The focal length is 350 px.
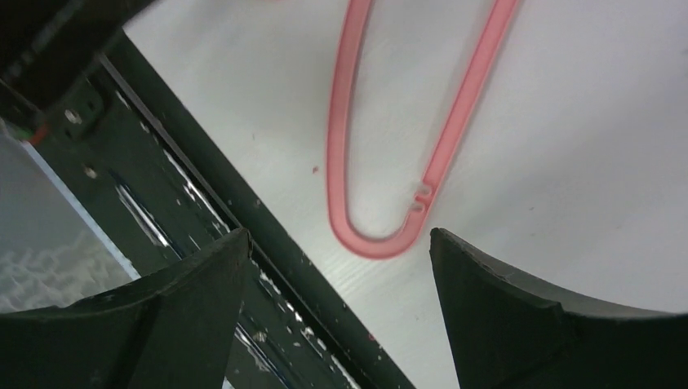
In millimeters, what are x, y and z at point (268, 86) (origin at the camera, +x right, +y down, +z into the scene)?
(-63, -89, 291)

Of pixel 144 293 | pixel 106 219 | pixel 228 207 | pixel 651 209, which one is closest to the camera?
pixel 144 293

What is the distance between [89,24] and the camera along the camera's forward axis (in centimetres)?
13.6

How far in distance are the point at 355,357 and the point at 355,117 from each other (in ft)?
0.716

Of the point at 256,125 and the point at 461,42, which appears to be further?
the point at 256,125

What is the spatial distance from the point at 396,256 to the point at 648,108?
0.667 ft

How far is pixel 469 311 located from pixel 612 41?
23.6 centimetres

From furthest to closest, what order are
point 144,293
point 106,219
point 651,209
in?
1. point 106,219
2. point 651,209
3. point 144,293

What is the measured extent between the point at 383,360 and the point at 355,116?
0.721 ft

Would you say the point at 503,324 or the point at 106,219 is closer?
the point at 503,324

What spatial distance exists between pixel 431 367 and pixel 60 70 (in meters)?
0.324

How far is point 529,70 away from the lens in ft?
0.810

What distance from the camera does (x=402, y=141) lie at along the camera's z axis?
275 mm

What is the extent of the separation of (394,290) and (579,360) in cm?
25.1

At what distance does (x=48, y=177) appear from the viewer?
14.10 inches

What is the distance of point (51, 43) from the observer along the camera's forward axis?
12.8 centimetres

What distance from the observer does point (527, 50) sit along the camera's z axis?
0.245 meters

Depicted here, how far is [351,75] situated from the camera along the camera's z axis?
0.894 ft

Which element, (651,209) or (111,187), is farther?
(111,187)

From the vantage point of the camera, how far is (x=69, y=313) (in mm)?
62

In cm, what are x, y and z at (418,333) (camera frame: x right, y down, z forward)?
(6.4, 12.0, 30.5)

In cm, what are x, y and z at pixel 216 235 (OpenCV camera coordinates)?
(-11.9, 3.8, 33.0)

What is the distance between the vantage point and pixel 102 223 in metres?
0.352
